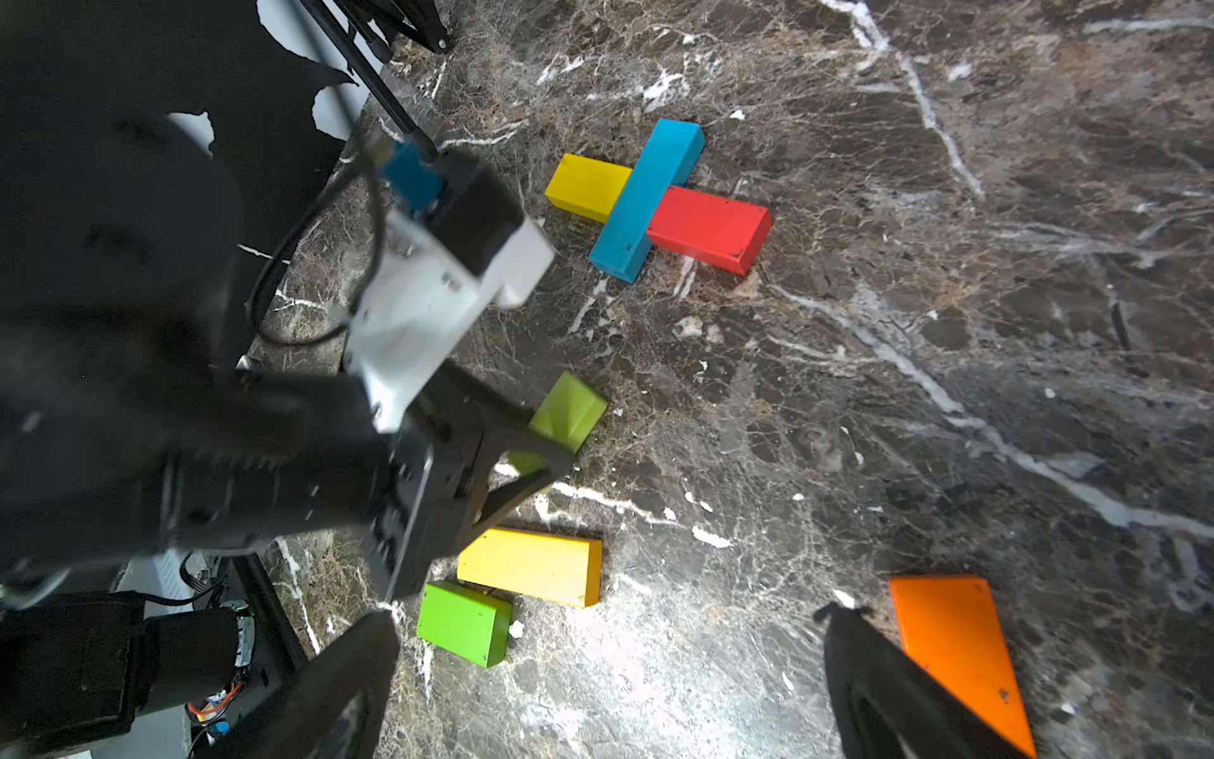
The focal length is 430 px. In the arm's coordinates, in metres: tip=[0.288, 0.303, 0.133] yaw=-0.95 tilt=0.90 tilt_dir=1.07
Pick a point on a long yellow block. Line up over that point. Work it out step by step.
Long yellow block: pixel (550, 567)
Going straight down, the gripper lands at: (728, 587)
Error right in the image ≈ -0.090 m
Error up in the image ≈ 0.005 m
Image right, in the arm's axes = (cos(yaw), sin(yaw)) = (cos(-0.95), sin(-0.95)) = (0.582, -0.813)
Image up, in the arm's axes = (-sin(yaw), cos(yaw)) = (0.813, 0.582)
Move = error right × image right + error up × image up = -0.090 × (0.582, -0.813) + 0.005 × (0.813, 0.582) = (-0.048, 0.076) m
Goal = tip + move = (0.288, 0.303) + (-0.048, 0.076) = (0.240, 0.379) m
Length of the move = √((-0.048)² + 0.076²) = 0.090 m
Lined up before the move (within 0.02 m)? 0.090 ≥ 0.02, so no
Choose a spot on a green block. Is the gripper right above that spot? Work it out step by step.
Green block: pixel (465, 618)
Going straight down, the gripper lands at: (728, 587)
Error right in the image ≈ -0.148 m
Error up in the image ≈ -0.022 m
Image right, in the arm's axes = (cos(yaw), sin(yaw)) = (cos(-0.95), sin(-0.95)) = (0.582, -0.813)
Image up, in the arm's axes = (-sin(yaw), cos(yaw)) = (0.813, 0.582)
Move = error right × image right + error up × image up = -0.148 × (0.582, -0.813) + (-0.022) × (0.813, 0.582) = (-0.104, 0.108) m
Goal = tip + move = (0.288, 0.303) + (-0.104, 0.108) = (0.184, 0.411) m
Length of the move = √((-0.104)² + 0.108²) = 0.150 m
Lined up (within 0.02 m)? 0.150 ≥ 0.02, so no
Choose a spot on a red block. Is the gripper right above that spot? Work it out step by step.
Red block: pixel (710, 228)
Going straight down, the gripper lands at: (728, 587)
Error right in the image ≈ 0.009 m (as if seen from straight overhead; perspective puts the point's pixel left of the landing spot)
Error up in the image ≈ 0.164 m
Image right, in the arm's axes = (cos(yaw), sin(yaw)) = (cos(-0.95), sin(-0.95)) = (0.582, -0.813)
Image up, in the arm's axes = (-sin(yaw), cos(yaw)) = (0.813, 0.582)
Move = error right × image right + error up × image up = 0.009 × (0.582, -0.813) + 0.164 × (0.813, 0.582) = (0.139, 0.088) m
Goal = tip + move = (0.288, 0.303) + (0.139, 0.088) = (0.427, 0.391) m
Length of the move = √(0.139² + 0.088²) = 0.165 m
Lined up (within 0.02 m)? 0.165 ≥ 0.02, so no
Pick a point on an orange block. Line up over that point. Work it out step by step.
Orange block: pixel (955, 644)
Going straight down, the gripper lands at: (728, 587)
Error right in the image ≈ 0.079 m
Error up in the image ≈ -0.012 m
Image right, in the arm's axes = (cos(yaw), sin(yaw)) = (cos(-0.95), sin(-0.95)) = (0.582, -0.813)
Image up, in the arm's axes = (-sin(yaw), cos(yaw)) = (0.813, 0.582)
Move = error right × image right + error up × image up = 0.079 × (0.582, -0.813) + (-0.012) × (0.813, 0.582) = (0.036, -0.071) m
Goal = tip + move = (0.288, 0.303) + (0.036, -0.071) = (0.324, 0.232) m
Length of the move = √(0.036² + (-0.071)²) = 0.080 m
Lined up before the move (within 0.02 m)? 0.080 ≥ 0.02, so no
